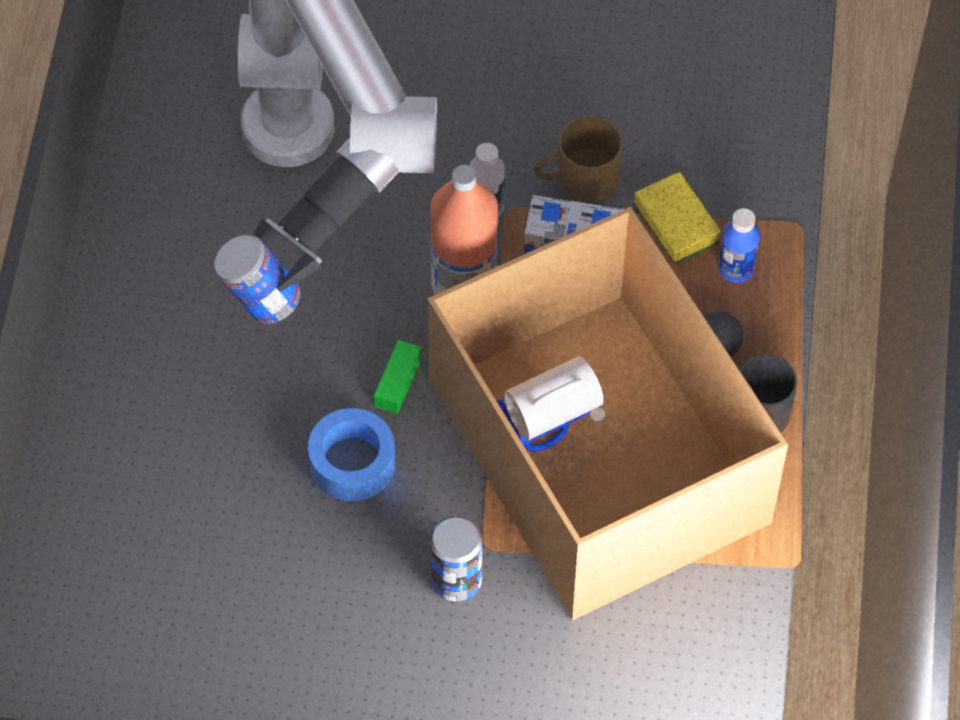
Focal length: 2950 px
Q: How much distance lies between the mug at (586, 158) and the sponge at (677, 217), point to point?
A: Around 17 centimetres.
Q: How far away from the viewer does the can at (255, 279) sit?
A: The can at (255, 279) sits about 379 centimetres away.
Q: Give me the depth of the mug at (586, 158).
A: About 417 centimetres from the camera.
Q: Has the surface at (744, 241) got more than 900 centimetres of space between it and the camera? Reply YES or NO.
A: NO
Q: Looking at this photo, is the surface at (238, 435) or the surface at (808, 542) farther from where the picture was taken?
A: The surface at (808, 542) is the farther one.
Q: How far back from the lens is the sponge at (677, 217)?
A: Its depth is about 409 centimetres.
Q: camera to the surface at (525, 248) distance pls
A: It's roughly 405 centimetres from the lens.
